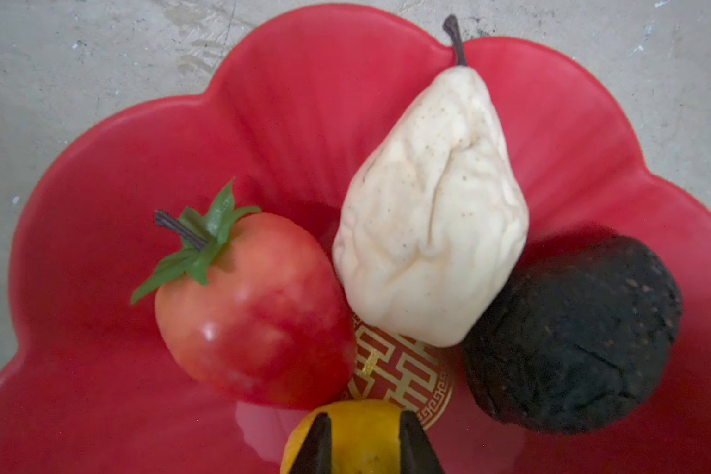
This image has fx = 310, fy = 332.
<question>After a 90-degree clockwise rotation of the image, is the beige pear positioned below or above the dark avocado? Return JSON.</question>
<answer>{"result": "above"}</answer>
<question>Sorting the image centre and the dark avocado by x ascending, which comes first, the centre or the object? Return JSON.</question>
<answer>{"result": "the centre"}</answer>
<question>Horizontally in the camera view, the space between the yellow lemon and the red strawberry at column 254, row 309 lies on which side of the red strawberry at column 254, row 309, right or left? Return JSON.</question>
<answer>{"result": "right"}</answer>
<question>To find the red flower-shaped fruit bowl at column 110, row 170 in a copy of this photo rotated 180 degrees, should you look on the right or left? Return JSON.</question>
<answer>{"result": "right"}</answer>
